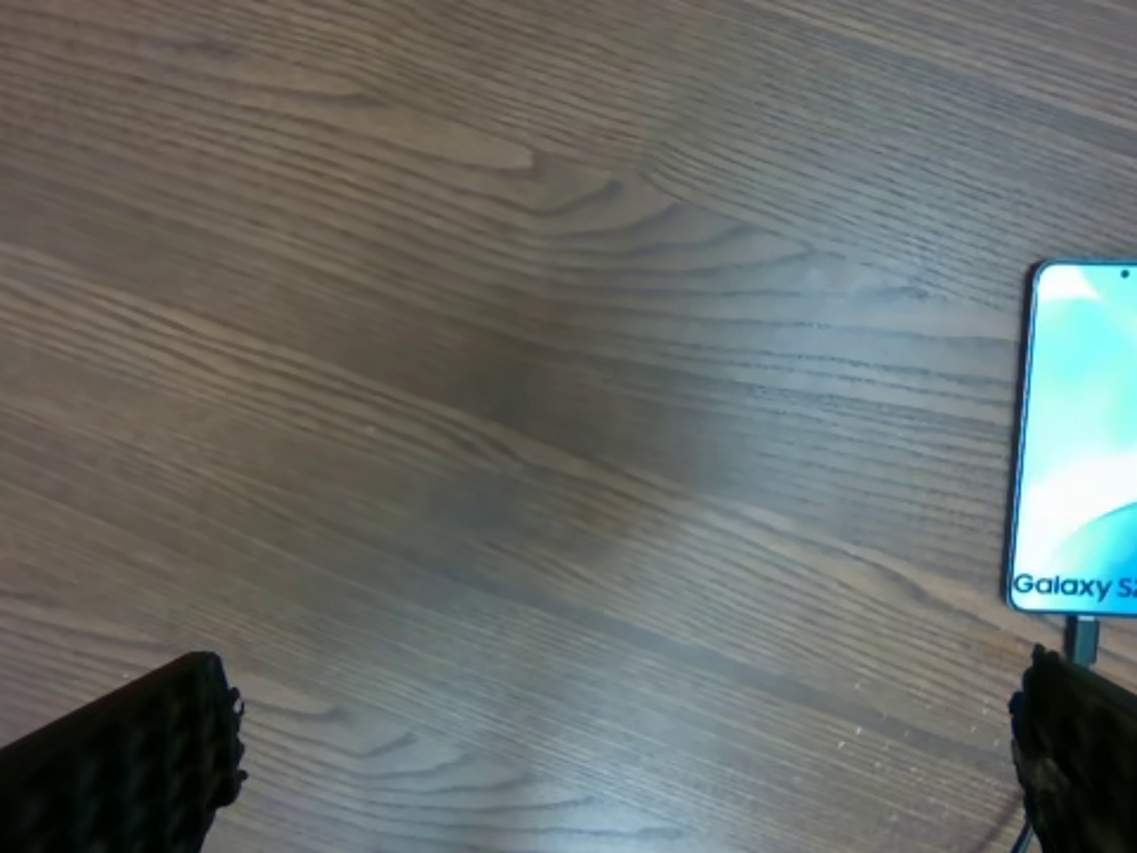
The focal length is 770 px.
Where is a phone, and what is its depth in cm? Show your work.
Position in the image: (1116, 330)
Edge pixels: (1092, 613), (1124, 262)
Span in pixels = √((1124 − 1092)² + (613 − 262)²) = 352 px
Physical span ≈ 15.6 cm
Distance = focal length × physical span / span in pixels = 770 × 15.6 / 352 = 34.1 cm
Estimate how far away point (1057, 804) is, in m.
0.08
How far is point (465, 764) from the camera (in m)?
0.38
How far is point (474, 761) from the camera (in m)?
0.38
